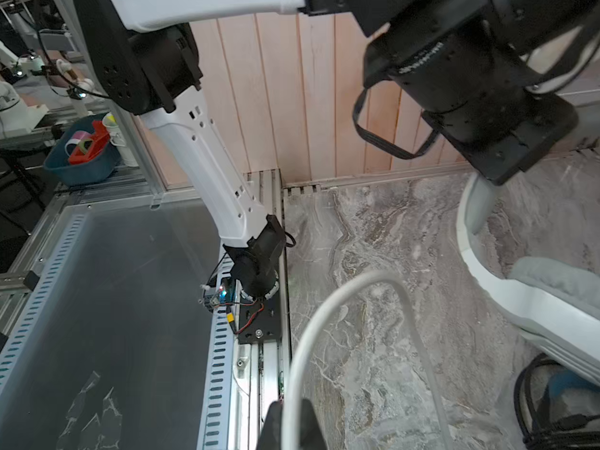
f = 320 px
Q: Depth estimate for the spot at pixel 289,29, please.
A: The camera is 60.1 cm from the spot at pixel 289,29.
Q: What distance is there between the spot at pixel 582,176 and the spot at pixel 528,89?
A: It's about 62.0 cm.
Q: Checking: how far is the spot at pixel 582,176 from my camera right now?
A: The camera is 69.0 cm from the spot at pixel 582,176.
